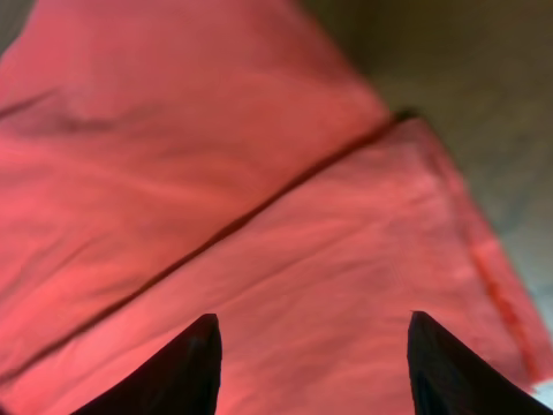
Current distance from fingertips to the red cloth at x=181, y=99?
7.0 in.
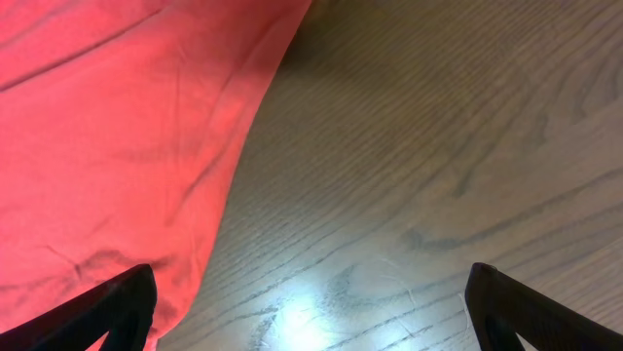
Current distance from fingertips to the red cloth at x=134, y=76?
9.3 in.
